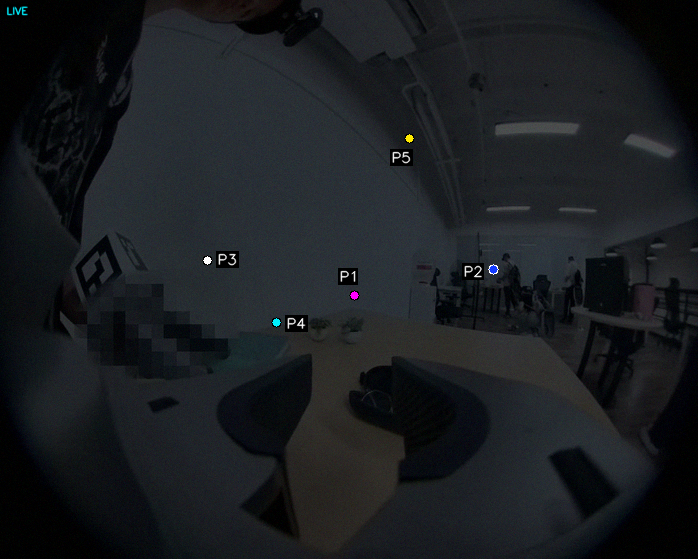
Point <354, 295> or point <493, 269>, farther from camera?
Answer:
Point <493, 269> is more distant.
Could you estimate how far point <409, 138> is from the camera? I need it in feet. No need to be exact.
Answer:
Its depth is about 7 feet.
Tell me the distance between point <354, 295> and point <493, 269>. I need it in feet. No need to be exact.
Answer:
Looks like 14 feet.
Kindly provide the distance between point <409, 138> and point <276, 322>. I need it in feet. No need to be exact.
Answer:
Close to 10 feet.
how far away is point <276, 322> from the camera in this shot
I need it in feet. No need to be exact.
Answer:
That's 2 feet.
